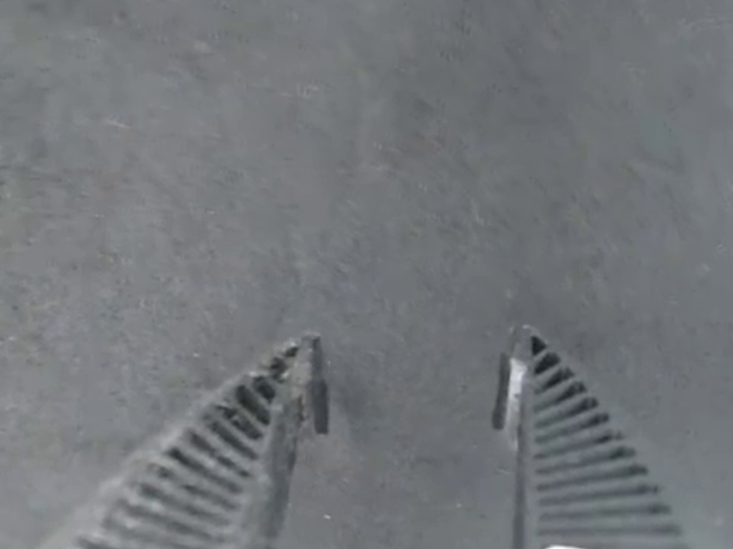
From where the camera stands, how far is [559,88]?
0.180 metres

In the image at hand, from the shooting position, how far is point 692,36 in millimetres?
181

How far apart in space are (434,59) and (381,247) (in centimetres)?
4.9

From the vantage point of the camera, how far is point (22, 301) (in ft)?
0.572

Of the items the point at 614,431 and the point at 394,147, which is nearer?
the point at 614,431

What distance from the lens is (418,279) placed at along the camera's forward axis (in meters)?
0.183

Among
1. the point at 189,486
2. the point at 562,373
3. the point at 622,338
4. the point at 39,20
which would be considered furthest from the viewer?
the point at 622,338

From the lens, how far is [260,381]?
0.119 metres

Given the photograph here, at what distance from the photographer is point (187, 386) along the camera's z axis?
0.591 ft

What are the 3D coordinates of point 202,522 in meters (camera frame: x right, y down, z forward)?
(-0.020, 0.031, 0.089)

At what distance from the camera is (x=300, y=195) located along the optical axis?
6.98 inches

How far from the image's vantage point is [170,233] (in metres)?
0.176

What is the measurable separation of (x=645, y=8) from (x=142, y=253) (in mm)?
142

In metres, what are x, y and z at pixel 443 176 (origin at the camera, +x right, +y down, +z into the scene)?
(0.020, -0.025, 0.180)

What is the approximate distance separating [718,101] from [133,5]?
15.0 centimetres

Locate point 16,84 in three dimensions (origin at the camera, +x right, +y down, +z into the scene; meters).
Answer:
(-0.084, -0.046, 0.168)

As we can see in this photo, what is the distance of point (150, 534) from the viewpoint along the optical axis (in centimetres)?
8.6

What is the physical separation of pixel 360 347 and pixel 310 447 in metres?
0.030

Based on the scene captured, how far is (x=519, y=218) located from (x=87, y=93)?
11.2 cm

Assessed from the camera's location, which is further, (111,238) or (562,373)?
(111,238)

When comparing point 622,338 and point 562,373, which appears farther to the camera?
point 622,338

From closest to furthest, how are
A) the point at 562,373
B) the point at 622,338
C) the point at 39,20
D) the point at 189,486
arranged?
the point at 189,486, the point at 562,373, the point at 39,20, the point at 622,338

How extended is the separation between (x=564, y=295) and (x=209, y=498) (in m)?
0.122
